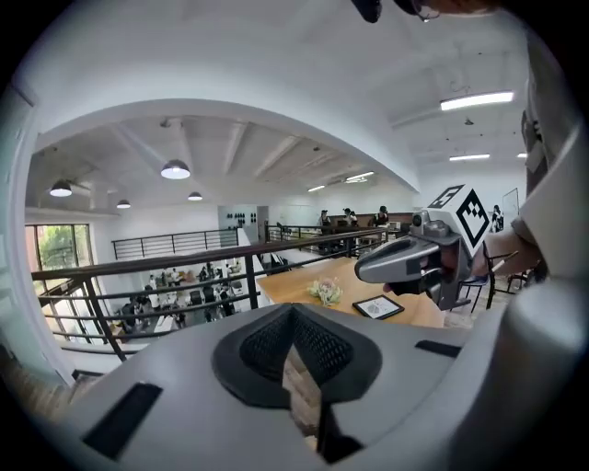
3D dist the point at 391,128 to the point at 333,112 ... 2.22 m.
3D dist the point at 210,214 to the point at 221,120 ... 3.89 m.
3D dist the point at 296,138 to the point at 240,125 ... 1.48 m.
the point at 210,214 camera depth ... 5.36 m.
